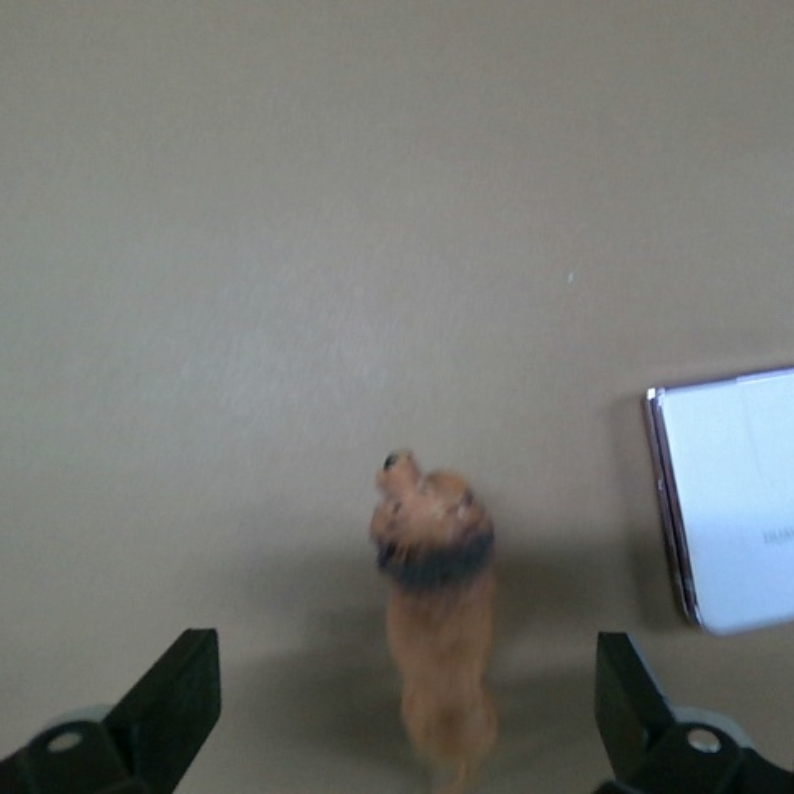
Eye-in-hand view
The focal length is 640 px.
With depth held fixed, what translation aligns the gripper with the small orange-brown lion statue @ [439, 636]?
Answer:
0.7 centimeters right, 0.1 centimeters up.
Estimate the distance between the camera and the small orange-brown lion statue @ [439, 636].
Answer:
16.9 centimeters.
